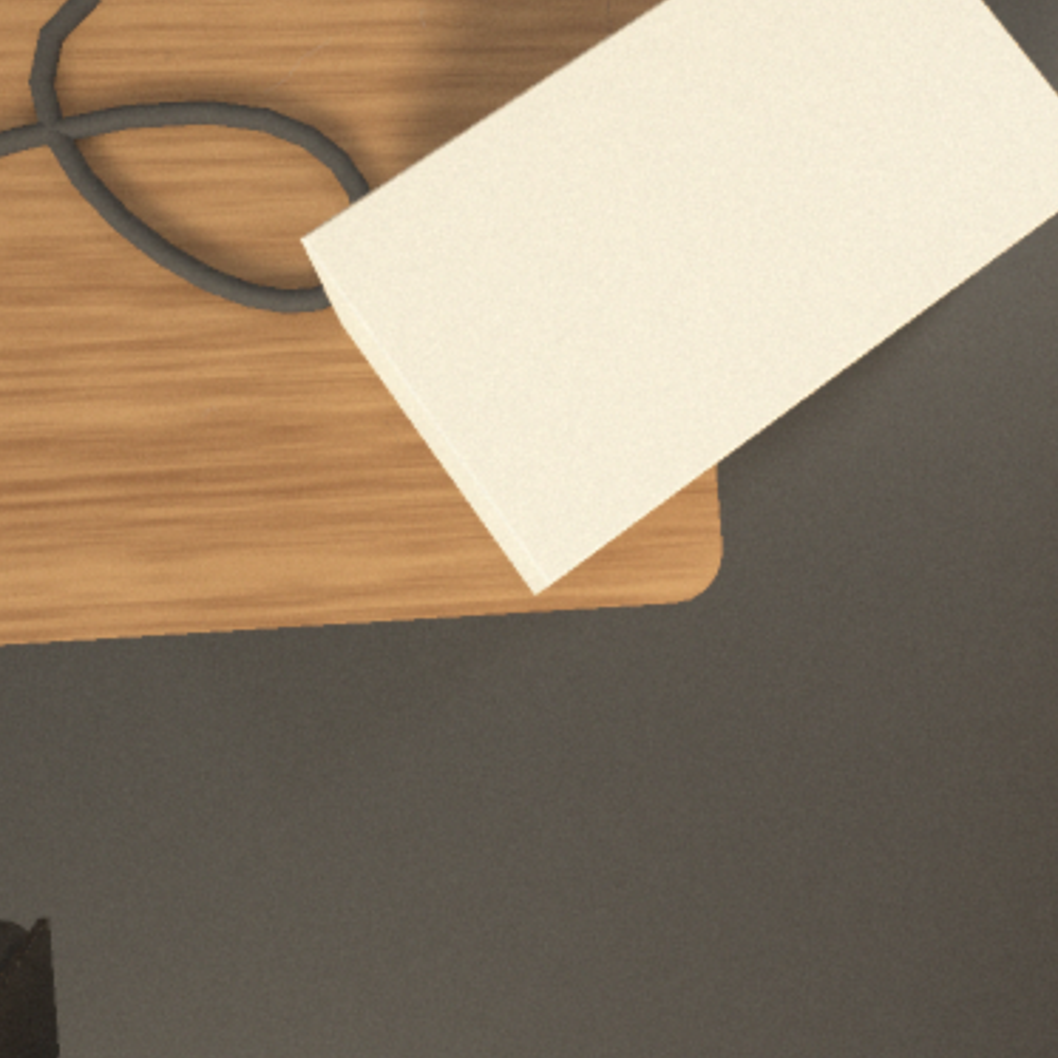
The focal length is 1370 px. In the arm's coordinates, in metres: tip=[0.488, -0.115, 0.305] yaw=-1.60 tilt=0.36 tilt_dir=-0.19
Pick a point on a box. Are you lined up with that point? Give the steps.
Box: at (699, 222)
Spot straight below the gripper: (549, 722)
Offset right in the image ≈ 0.029 m
Offset up in the image ≈ 0.109 m
Image right, in the arm's axes = (cos(yaw), sin(yaw)) = (cos(-1.60), sin(-1.60)) = (-0.029, -1.000)
Image up, in the arm's axes = (-sin(yaw), cos(yaw)) = (1.000, -0.029)
Move = offset right × image right + offset up × image up = 0.029 × (-0.029, -1.000) + 0.109 × (1.000, -0.029) = (0.108, -0.032) m
Target = tip + move = (0.488, -0.115) + (0.108, -0.032) = (0.596, -0.147) m
Distance to move = √(0.108² + (-0.032)²) = 0.113 m
Lined up (within 0.02 m)? 0.113 ≥ 0.02, so no
